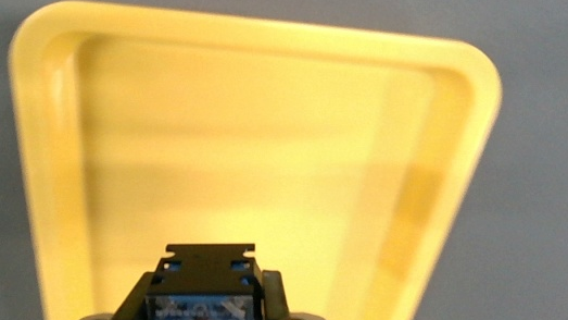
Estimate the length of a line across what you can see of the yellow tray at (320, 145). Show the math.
True size ≈ 26.9 cm
Edge pixels: (23, 170), (471, 172)
Size in pixels = √((471 − 23)² + (172 − 170)²) = 448 px
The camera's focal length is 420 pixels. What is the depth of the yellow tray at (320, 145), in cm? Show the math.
Distance from the camera = focal length × true size / size in pixels = 420 × 26.9 / 448 = 25.2 cm
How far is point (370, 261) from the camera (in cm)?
32.3
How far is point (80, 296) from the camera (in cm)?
31.4
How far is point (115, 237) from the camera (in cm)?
30.5
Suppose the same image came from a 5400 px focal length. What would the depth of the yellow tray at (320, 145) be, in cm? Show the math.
Distance from the camera = focal length × true size / size in pixels = 5400 × 26.9 / 448 = 324.2 cm
